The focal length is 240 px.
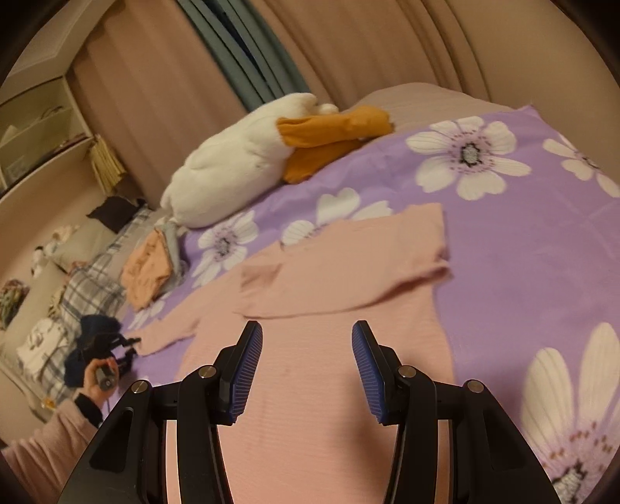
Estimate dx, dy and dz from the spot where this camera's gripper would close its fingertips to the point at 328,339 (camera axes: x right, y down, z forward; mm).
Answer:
(19, 41, 113)

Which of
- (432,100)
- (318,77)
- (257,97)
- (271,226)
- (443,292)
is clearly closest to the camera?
(443,292)

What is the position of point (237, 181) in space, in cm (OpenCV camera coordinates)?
(-16.1, -18.9, 49.3)

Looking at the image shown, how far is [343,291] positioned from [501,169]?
355 mm

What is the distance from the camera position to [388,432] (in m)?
0.14

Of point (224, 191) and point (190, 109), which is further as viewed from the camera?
point (190, 109)

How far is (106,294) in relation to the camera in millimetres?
813

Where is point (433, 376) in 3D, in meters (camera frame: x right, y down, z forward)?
(0.099, 0.088, 0.159)

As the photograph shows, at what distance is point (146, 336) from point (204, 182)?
412mm

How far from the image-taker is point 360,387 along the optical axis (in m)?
0.19

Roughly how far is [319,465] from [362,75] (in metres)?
1.34

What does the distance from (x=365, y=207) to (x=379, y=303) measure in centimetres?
22.5

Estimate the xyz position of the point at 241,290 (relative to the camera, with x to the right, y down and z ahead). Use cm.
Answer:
(-11.8, 4.2, 40.2)

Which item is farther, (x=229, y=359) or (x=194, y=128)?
(x=194, y=128)

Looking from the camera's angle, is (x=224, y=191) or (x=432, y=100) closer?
(x=224, y=191)

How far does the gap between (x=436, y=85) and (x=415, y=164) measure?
95.8 cm

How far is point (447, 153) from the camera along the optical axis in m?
0.35

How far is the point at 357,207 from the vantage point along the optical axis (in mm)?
425

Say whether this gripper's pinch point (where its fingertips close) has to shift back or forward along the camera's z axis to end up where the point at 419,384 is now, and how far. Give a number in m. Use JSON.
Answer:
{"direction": "back", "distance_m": 0.061}

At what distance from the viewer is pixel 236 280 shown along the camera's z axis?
43.5cm

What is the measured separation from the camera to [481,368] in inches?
5.69

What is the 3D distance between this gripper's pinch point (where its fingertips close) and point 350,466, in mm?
123

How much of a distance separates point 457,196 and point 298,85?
3.481 ft

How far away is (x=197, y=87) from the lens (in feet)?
3.08

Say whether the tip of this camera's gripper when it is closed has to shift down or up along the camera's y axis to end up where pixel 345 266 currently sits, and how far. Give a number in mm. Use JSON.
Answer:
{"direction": "up", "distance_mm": 36}

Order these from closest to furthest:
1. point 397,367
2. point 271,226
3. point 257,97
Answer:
point 397,367 < point 271,226 < point 257,97

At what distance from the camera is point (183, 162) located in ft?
4.15
